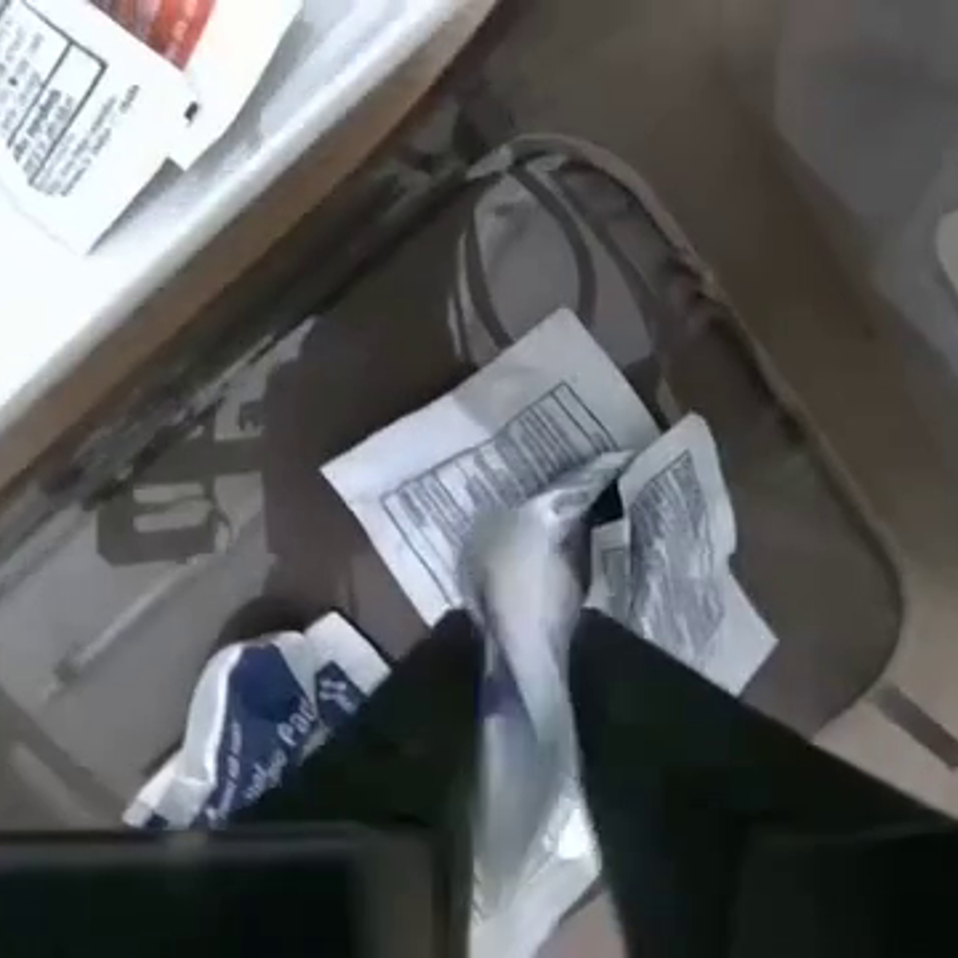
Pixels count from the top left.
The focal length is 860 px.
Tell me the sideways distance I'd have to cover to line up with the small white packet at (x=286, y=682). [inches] 1.4 left
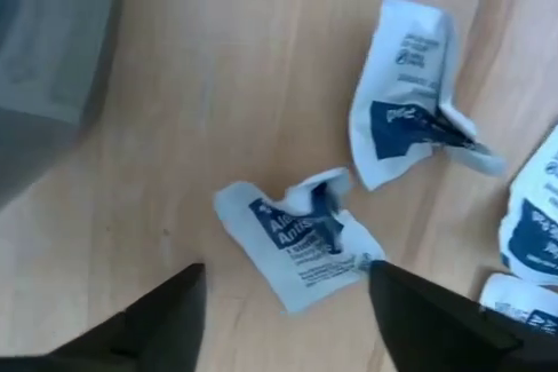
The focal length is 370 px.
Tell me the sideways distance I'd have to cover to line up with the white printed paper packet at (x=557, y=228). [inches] 3.4 right
